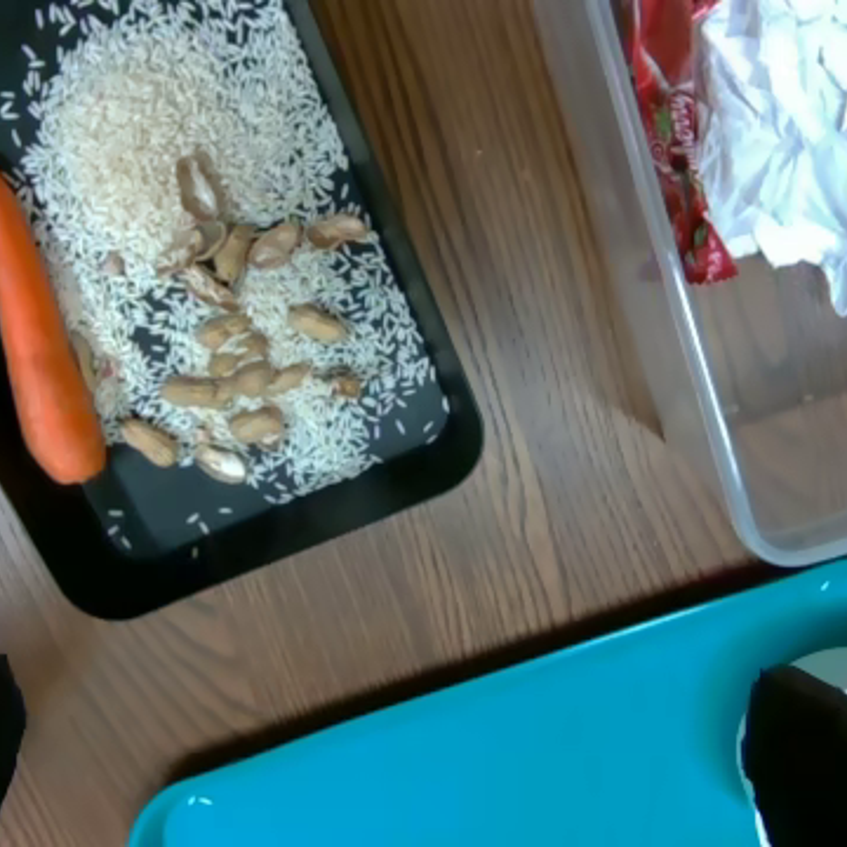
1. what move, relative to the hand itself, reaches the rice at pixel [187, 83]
Left: 3.1 inches, up: 2.4 inches, forward: 10.0 inches.
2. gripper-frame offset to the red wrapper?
Right: 3.9 inches, up: 3.1 inches, forward: 9.2 inches.
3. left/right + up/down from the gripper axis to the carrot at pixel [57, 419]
Left: 5.3 inches, down: 2.4 inches.
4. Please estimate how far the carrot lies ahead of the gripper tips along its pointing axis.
Around 8.2 inches.
